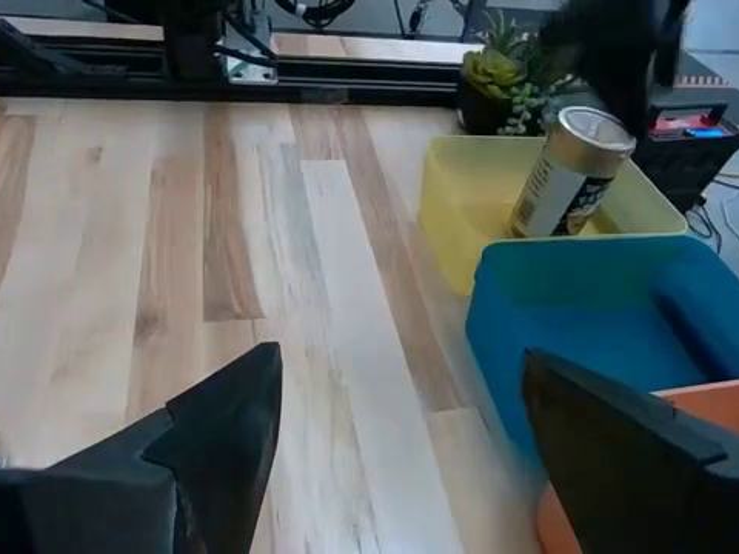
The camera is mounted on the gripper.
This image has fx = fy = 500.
Give me the range from the camera to the yellow tray at (x=478, y=208). Answer in millimetres. Answer: Around 460 mm
What distance is the blue tray at (x=599, y=333) from the camera at, in millimetres? Answer: Around 386 mm
how far is the blue tray at (x=599, y=333) off the gripper centerline, left or right, in millimetres? Answer: Right: 177 mm
is the yellow tray at (x=478, y=208) left of the jaws
True or false? Answer: False
